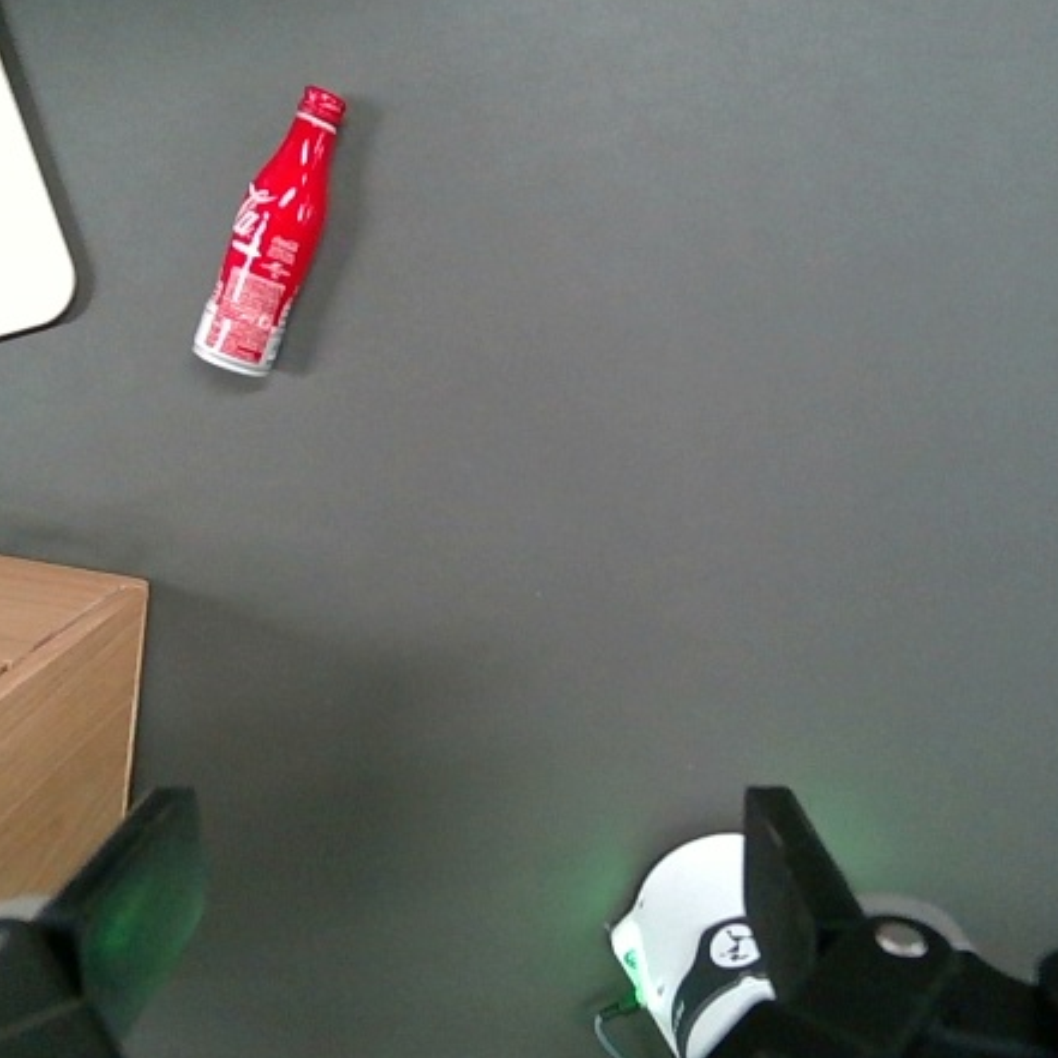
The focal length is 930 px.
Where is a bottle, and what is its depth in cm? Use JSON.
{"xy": [277, 229], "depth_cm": 58.3}
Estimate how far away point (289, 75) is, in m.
0.610
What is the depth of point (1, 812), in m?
0.501
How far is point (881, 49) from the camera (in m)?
0.614
